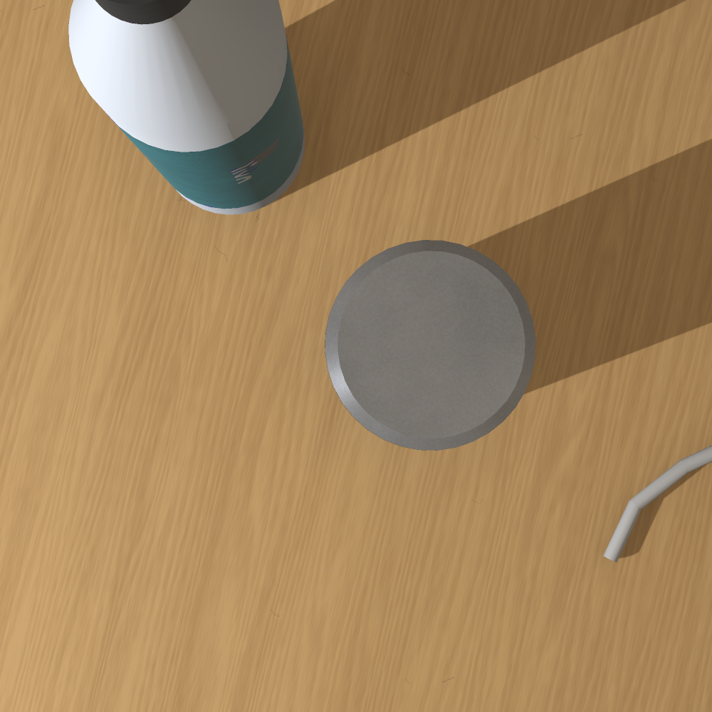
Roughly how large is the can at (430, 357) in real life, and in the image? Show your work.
Actual size ≈ 6.5 cm
Endpoints: (430, 240), (430, 450)
Size in pixels = 450 − 240 = 210 px
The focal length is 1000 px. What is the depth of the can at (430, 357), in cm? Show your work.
Depth = focal length × actual size / size in pixels = 1000 × 6.5 / 210 = 31.0 cm
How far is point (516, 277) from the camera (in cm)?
43.1
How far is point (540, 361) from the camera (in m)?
0.430
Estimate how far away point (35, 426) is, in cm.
42.8
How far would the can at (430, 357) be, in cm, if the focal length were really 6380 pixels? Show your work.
Depth = focal length × actual size / size in pixels = 6380 × 6.5 / 210 = 197.5 cm
